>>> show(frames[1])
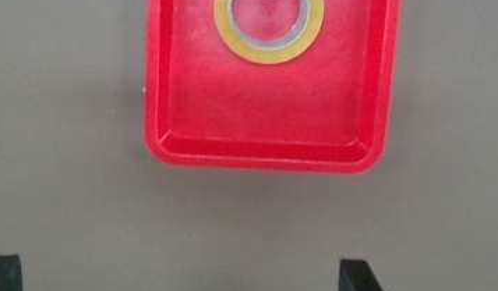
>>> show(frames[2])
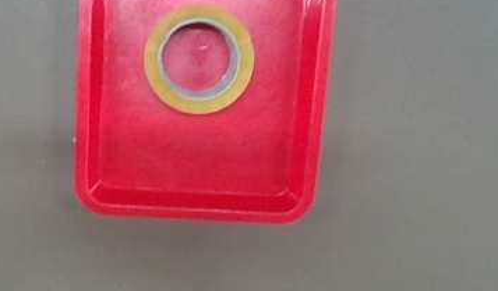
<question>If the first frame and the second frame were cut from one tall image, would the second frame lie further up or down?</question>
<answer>up</answer>
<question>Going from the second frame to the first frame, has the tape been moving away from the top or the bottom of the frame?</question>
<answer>the bottom</answer>
